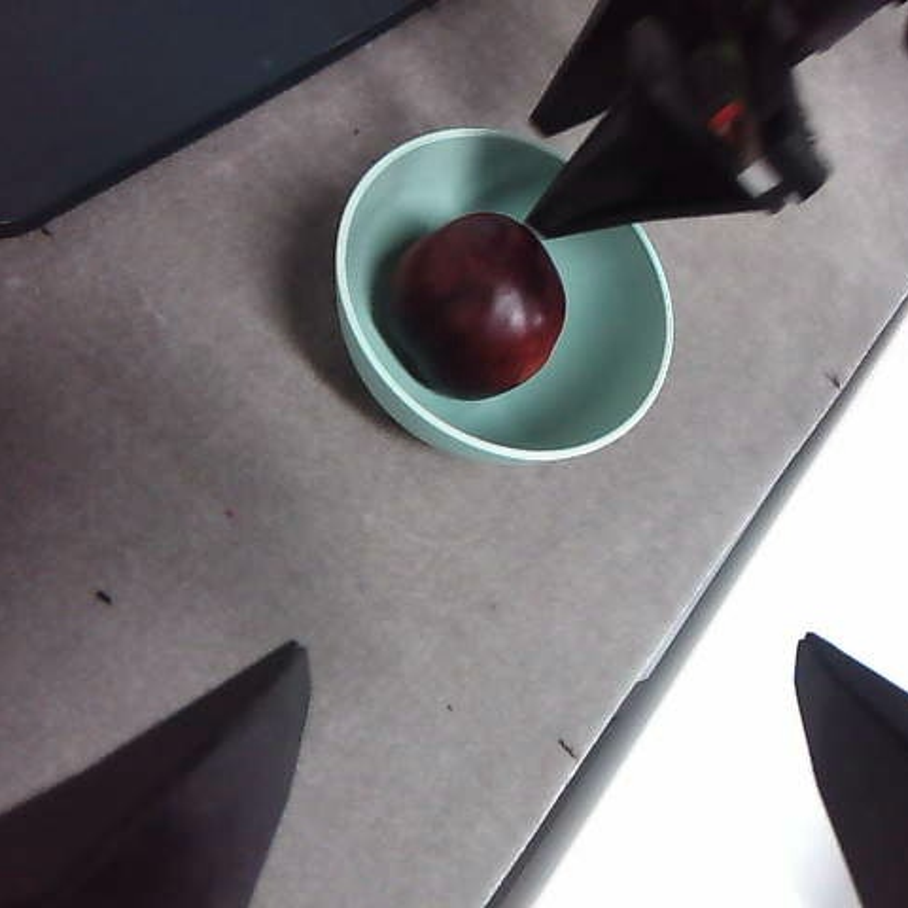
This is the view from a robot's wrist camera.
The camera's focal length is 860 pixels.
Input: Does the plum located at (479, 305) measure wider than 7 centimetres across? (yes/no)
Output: No.
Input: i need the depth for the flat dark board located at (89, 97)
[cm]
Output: Roughly 29.6 centimetres.
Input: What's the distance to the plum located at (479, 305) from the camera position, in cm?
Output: The depth is 28.0 centimetres.
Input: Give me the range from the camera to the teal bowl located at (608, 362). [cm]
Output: 32.7 centimetres, roughly.
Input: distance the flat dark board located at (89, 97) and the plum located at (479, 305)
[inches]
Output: Best guess: 6.1 inches.
